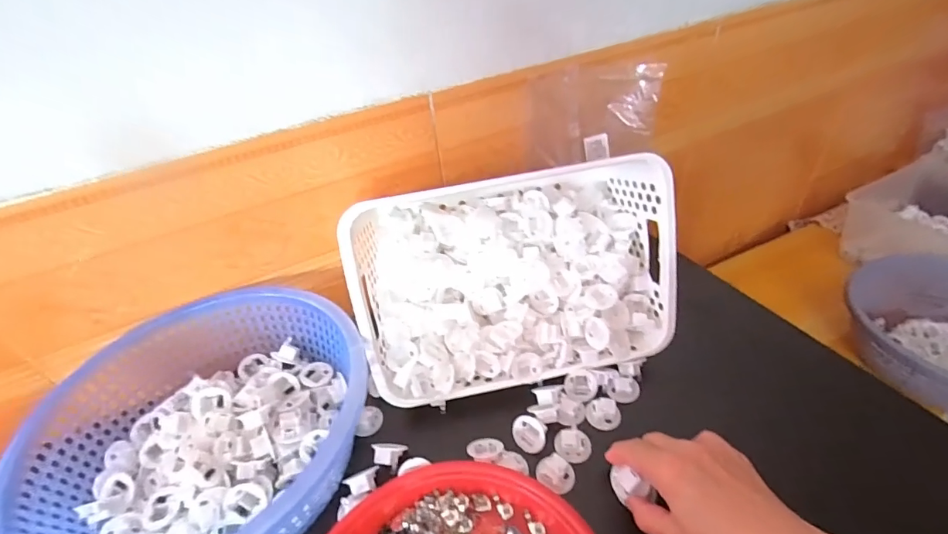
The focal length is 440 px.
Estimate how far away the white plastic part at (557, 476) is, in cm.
39.2
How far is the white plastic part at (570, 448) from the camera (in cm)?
41.5
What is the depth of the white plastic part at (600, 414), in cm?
43.8
